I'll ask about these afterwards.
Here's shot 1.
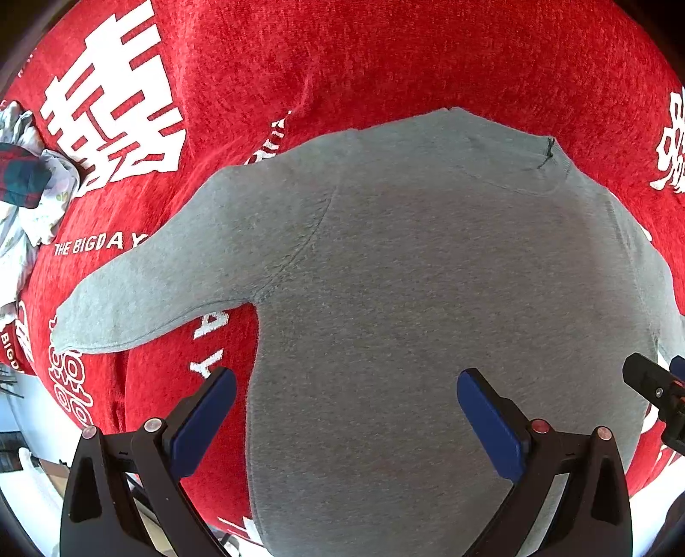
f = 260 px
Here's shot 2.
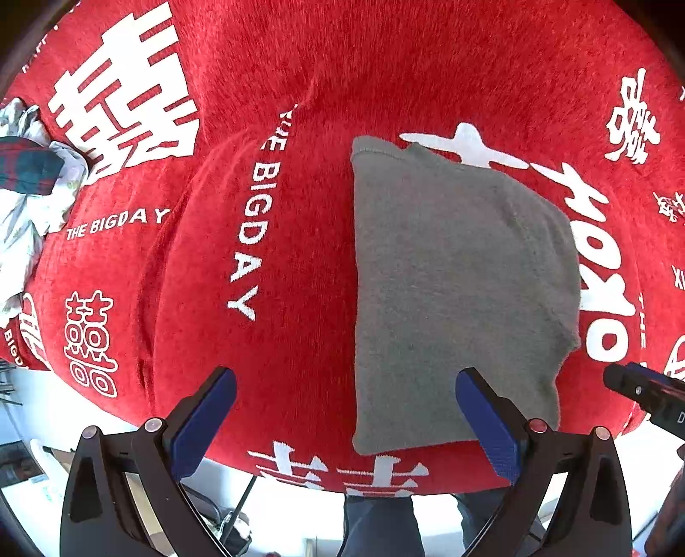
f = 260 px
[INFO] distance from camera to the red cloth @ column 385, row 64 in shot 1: 164 millimeters
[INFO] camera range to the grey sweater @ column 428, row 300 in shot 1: 170 millimeters
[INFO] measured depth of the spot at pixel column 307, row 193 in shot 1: 204 millimeters
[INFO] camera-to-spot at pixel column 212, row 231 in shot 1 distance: 205 millimeters
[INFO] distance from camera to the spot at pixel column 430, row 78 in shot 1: 168 millimeters
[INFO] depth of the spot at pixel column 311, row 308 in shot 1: 176 millimeters
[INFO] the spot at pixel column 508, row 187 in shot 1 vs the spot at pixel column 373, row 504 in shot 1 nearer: The spot at pixel column 373, row 504 in shot 1
